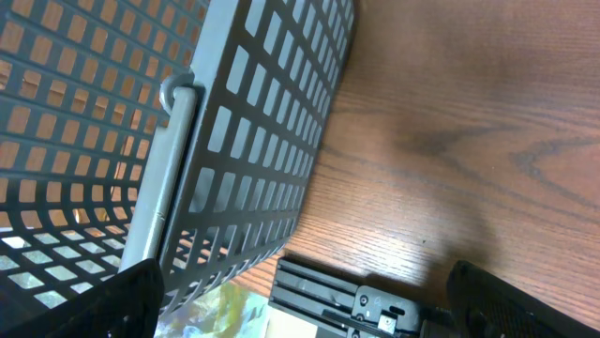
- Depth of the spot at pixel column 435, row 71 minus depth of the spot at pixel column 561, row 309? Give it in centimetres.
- ~7.2 cm
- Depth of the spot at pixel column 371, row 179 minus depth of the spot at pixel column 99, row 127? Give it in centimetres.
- ~6.0 cm
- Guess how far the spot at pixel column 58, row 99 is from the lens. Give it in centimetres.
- ~26.8 cm
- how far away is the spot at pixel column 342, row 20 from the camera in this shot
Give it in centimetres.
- ~32.7 cm
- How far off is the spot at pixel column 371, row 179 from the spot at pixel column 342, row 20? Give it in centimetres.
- ~18.3 cm
